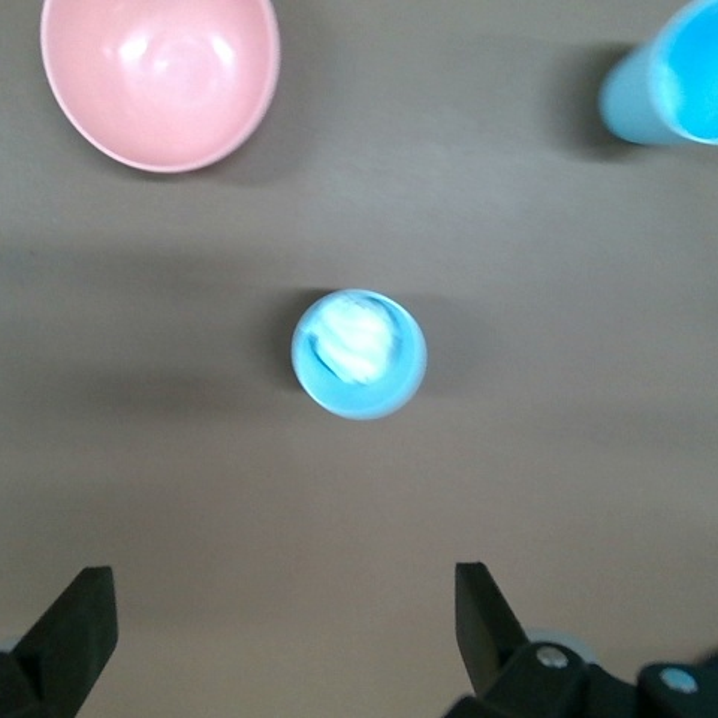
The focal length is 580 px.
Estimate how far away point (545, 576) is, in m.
0.480
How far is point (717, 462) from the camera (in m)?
0.457
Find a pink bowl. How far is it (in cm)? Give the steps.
Location: (163, 81)
Endpoints: (51, 86), (274, 86)
Span in pixels = 274 − 51 = 223 px
True span ≈ 12.8 cm
Depth = focal length × true span / span in pixels = 580 × 12.8 / 223 = 33.3 cm
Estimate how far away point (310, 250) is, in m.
0.412
